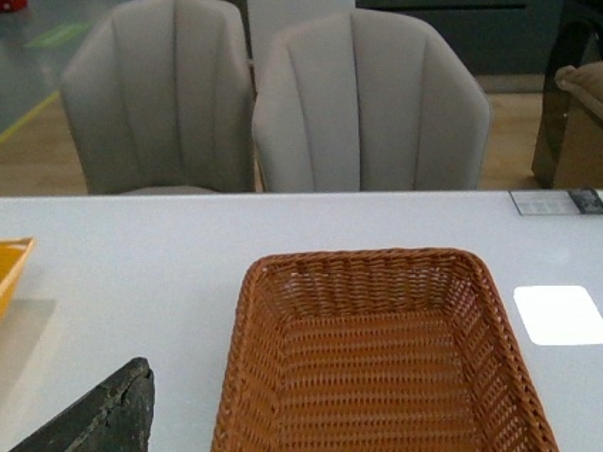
viewer distance to the surface at (x=441, y=299): 59.2 cm
farthest of the surface at (x=51, y=451) and the surface at (x=6, y=314): the surface at (x=6, y=314)
the surface at (x=424, y=185) vs the surface at (x=582, y=354) nearer camera: the surface at (x=582, y=354)
the surface at (x=187, y=317) compared to the surface at (x=168, y=56), nearer: the surface at (x=187, y=317)
direct distance the surface at (x=51, y=451)–the surface at (x=441, y=299): 55.1 cm
3D distance between the surface at (x=582, y=354) and the surface at (x=187, y=317): 42.0 cm
